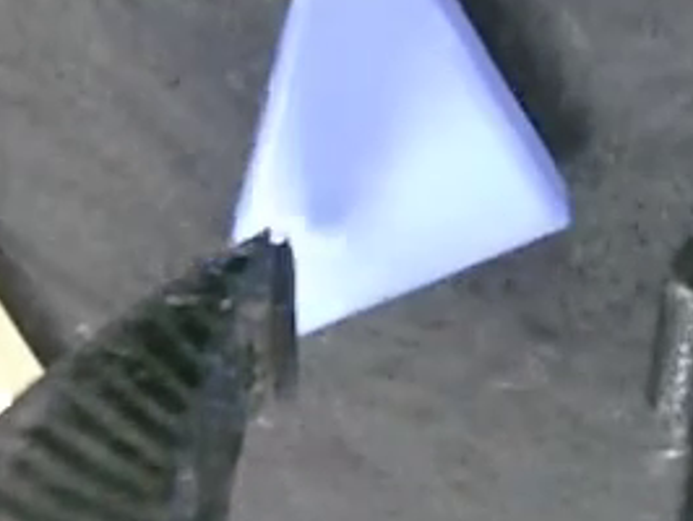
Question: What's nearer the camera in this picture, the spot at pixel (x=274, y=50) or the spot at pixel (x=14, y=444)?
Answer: the spot at pixel (x=14, y=444)

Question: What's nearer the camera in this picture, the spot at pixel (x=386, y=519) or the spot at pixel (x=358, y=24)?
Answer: the spot at pixel (x=358, y=24)

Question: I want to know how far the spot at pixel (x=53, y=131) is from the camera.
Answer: 12.9 cm

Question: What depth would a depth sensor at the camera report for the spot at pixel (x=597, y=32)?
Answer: 11.8 cm

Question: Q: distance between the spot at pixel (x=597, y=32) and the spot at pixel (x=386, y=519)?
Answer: 8.1 cm

